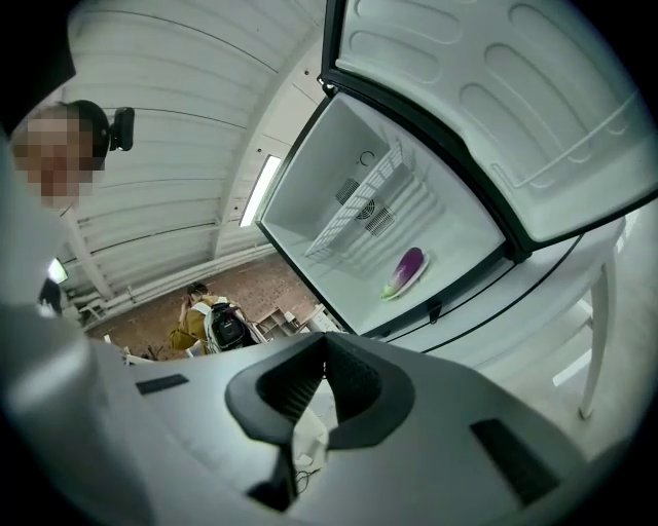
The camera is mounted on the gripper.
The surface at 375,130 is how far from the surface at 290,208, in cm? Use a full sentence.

The distance of the surface at 290,208 from the surface at 375,130 is about 30.7 centimeters.

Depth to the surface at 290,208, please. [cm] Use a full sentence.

From where the picture was taken, the surface at 290,208 is about 44.8 centimeters away.

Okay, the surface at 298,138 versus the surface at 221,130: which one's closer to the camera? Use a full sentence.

Of the surface at 298,138 and the surface at 221,130, the shallower in depth is the surface at 298,138.

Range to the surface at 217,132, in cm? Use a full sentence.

The camera is separated from the surface at 217,132 by 116.6 centimeters.

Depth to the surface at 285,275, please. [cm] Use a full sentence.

The estimated depth of the surface at 285,275 from the camera is 365.6 centimeters.

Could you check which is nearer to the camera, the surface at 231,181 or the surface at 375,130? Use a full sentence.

Between the surface at 231,181 and the surface at 375,130, the one closer to the camera is the surface at 375,130.

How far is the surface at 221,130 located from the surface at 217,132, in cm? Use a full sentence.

Between the surface at 221,130 and the surface at 217,132, the distance is 4.9 centimeters.

